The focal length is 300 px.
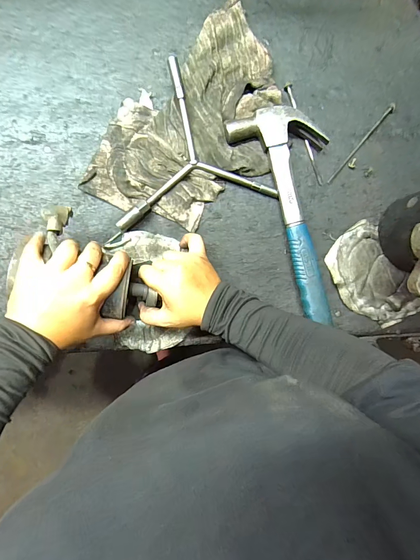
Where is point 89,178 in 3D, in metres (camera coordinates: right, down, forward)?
(-0.160, -0.135, 0.404)

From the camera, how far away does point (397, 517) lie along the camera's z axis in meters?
0.14

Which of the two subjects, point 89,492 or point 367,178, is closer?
point 89,492

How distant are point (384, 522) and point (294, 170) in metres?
0.41

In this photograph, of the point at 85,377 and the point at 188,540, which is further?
the point at 85,377

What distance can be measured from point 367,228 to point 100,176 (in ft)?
1.23

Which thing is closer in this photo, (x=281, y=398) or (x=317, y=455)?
(x=317, y=455)

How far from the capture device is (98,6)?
1.376ft

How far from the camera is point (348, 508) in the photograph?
5.51 inches

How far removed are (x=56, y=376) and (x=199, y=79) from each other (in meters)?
1.16

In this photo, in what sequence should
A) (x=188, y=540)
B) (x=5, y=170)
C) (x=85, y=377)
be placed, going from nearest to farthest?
(x=188, y=540) < (x=5, y=170) < (x=85, y=377)

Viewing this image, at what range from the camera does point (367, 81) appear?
441mm

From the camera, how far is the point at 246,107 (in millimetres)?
417

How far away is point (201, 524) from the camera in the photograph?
14.8cm

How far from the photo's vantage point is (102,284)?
0.32 m

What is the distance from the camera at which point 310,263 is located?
0.41m

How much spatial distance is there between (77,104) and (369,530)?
516mm

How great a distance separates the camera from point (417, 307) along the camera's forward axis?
44.3cm

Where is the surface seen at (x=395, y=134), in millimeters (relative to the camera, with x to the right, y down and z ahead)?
(272, -213, 446)

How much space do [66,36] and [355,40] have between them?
1.338 ft

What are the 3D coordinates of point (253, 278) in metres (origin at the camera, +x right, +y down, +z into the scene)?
(0.063, -0.002, 0.442)

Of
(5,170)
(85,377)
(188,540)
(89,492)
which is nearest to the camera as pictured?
(188,540)

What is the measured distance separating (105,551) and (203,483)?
0.178ft
